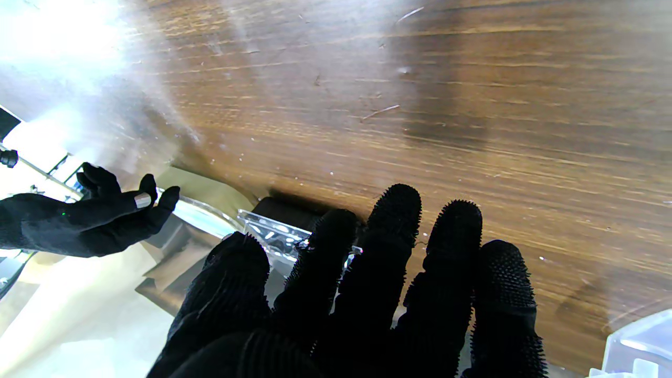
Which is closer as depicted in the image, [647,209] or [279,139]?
[647,209]

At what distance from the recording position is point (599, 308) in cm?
20.7

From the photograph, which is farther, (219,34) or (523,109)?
(219,34)

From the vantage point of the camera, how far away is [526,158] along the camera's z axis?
127mm

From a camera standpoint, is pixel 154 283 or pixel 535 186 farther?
pixel 154 283

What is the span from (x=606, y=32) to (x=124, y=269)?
0.987m

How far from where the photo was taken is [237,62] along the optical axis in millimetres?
163

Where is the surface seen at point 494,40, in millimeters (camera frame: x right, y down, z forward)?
(55, -53, 94)

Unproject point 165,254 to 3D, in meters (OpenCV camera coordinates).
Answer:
(-0.440, 0.145, 0.771)

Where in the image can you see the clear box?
(640, 347)

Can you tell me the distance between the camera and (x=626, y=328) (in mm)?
208

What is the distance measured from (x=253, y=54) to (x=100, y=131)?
438 mm

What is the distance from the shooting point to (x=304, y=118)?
0.179 meters

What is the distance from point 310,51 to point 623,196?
0.151 meters

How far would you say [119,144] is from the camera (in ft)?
1.529

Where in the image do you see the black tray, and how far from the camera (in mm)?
(279,231), 279 mm

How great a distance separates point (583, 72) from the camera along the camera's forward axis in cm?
9.0

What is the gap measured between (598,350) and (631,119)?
0.299 m

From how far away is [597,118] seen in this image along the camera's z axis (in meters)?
0.099
